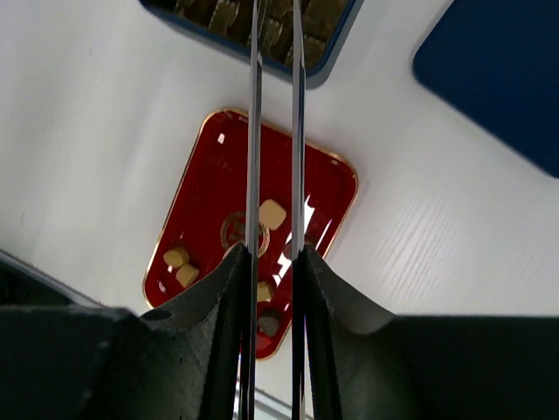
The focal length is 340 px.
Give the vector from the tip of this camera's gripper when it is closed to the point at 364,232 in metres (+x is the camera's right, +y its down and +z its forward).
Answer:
(0.089, 0.005, 0.201)

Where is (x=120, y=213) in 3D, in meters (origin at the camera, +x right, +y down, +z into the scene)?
(-0.184, 0.004, 0.391)

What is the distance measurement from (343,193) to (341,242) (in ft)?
0.174

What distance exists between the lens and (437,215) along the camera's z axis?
336mm

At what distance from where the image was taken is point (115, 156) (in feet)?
1.251

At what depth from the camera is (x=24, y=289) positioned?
16.63 inches

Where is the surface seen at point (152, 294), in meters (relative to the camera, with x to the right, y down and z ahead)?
(-0.145, 0.095, 0.384)

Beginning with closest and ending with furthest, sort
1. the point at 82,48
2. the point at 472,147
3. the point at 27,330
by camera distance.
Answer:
1. the point at 27,330
2. the point at 472,147
3. the point at 82,48

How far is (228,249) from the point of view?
36.9 centimetres

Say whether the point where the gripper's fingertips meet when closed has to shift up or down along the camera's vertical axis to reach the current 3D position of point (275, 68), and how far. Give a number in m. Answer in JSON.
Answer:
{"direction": "up", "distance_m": 0.136}

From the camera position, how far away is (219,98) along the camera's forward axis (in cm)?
35.2

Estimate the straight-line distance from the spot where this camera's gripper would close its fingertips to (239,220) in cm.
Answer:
22.2

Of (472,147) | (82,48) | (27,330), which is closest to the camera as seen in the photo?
(27,330)

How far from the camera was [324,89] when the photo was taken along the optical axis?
0.334 m

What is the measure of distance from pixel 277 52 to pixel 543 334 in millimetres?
337

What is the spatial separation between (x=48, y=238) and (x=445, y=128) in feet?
1.517

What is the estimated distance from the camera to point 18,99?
0.389 metres

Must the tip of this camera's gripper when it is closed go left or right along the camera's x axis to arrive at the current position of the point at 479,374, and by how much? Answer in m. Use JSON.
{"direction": "right", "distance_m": 0.021}

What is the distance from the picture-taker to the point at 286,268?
0.366 m

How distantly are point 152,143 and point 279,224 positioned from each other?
0.544ft

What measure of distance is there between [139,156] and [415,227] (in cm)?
30.3

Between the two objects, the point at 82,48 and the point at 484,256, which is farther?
the point at 82,48

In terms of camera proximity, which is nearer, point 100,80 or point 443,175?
point 443,175

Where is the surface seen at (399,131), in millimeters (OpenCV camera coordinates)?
(115, -75, 329)

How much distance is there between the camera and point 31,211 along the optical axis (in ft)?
1.347

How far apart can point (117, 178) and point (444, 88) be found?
351 mm

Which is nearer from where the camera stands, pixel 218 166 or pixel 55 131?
pixel 218 166
